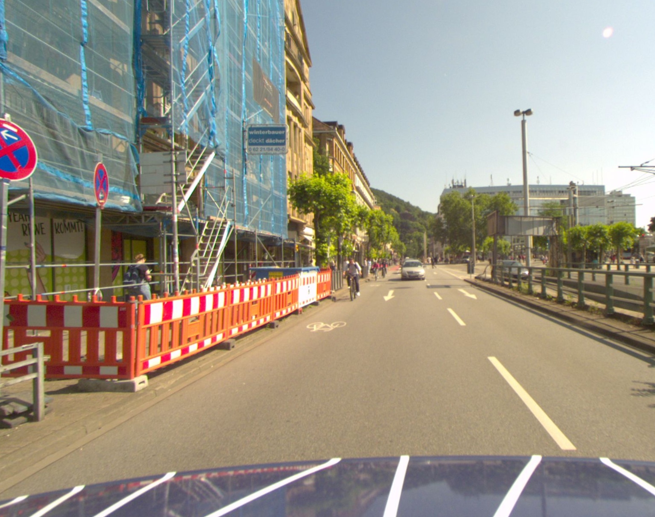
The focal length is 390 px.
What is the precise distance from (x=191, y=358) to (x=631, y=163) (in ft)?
60.1

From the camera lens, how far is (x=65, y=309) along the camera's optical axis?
10.8 meters

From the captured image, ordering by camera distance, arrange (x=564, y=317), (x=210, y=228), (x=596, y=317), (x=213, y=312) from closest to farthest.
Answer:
(x=213, y=312)
(x=596, y=317)
(x=564, y=317)
(x=210, y=228)

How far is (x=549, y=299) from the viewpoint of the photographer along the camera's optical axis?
11688mm

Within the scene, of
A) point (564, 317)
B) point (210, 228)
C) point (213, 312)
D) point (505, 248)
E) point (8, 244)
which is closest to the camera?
point (213, 312)

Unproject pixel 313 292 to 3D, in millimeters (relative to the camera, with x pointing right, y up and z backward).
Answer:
(-314, -1129, -13154)

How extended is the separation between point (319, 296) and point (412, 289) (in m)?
6.77

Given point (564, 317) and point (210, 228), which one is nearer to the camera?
point (564, 317)

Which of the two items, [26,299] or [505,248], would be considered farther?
[505,248]

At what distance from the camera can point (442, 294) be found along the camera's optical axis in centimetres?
1594

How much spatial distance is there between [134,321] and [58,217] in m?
5.28

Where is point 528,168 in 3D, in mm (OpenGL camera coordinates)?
(15312, 6821, -27146)

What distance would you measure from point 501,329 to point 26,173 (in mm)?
7849

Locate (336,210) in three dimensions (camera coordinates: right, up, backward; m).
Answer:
(0.81, 2.89, -23.82)

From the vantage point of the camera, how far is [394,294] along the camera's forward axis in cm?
1822

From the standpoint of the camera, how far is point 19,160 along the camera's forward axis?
4775mm

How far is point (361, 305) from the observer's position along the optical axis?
14.5 metres

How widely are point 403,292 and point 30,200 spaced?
14.5 meters

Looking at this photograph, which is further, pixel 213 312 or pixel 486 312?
pixel 486 312

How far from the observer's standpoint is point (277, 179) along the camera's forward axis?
62.6ft

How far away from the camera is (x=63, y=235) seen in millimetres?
10809

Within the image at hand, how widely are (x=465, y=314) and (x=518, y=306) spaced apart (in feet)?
8.89

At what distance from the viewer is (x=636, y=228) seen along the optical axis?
3577 cm
